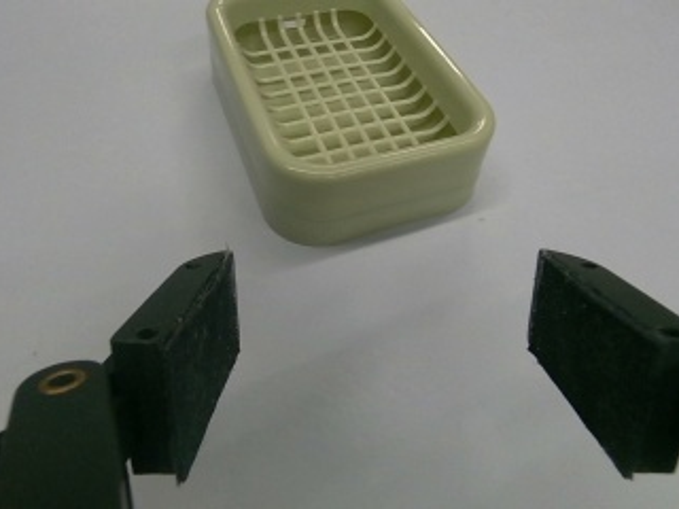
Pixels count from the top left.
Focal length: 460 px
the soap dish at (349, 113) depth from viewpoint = 7.2 in.
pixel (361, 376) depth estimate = 5.5 in.
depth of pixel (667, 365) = 2.6 in.
